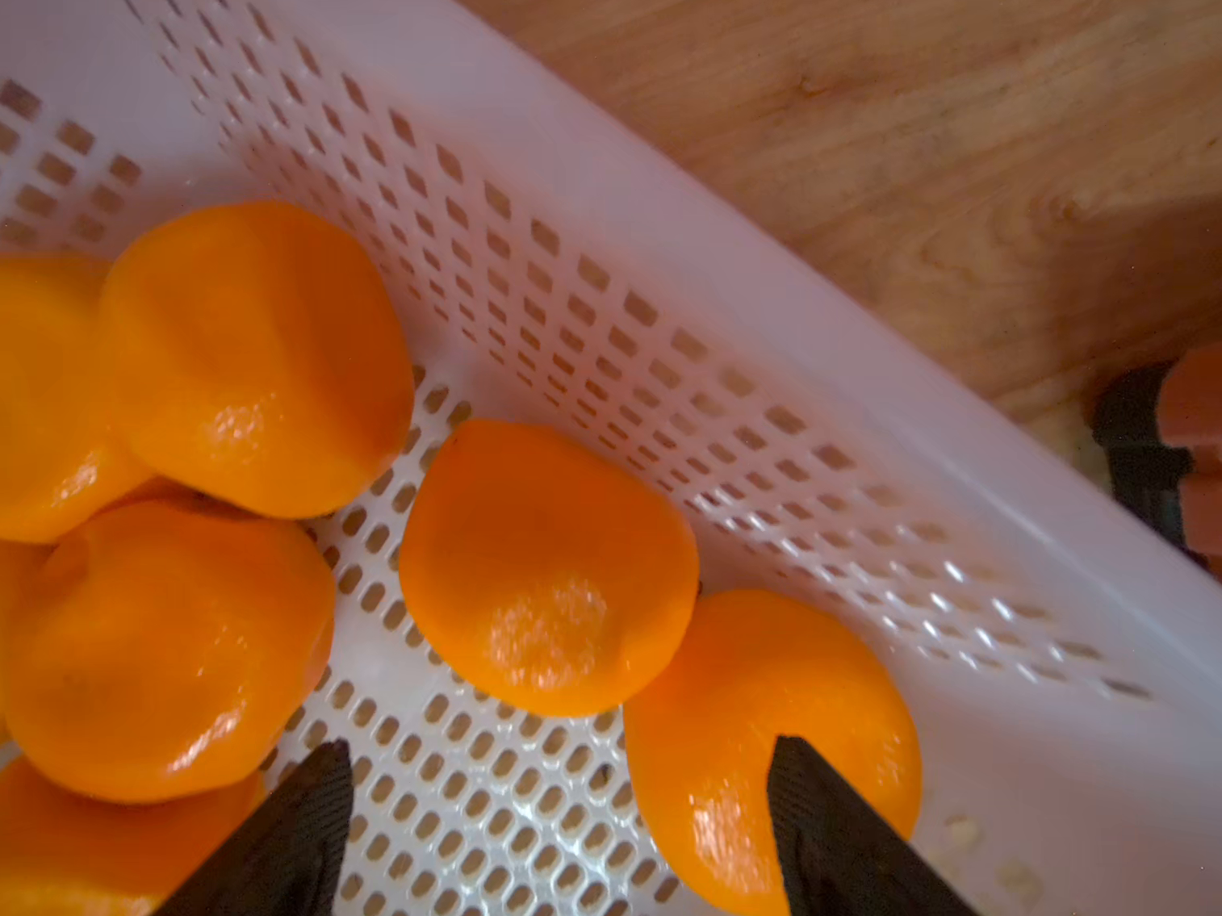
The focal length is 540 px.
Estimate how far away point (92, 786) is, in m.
0.128
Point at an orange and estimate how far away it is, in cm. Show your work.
Location: (550, 555)
Opposite edges: (416, 501), (674, 650)
Apparent size = sqrt((674 - 416)^2 + (650 - 501)^2) = 298 px
Physical size ≈ 6.9 cm
Distance from the camera = focal length * physical size / apparent size = 540 * 6.9 / 298 = 12.5 cm
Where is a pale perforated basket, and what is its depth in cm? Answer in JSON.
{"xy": [1136, 737], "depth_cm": 10.1}
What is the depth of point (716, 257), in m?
0.084
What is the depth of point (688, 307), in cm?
8.8
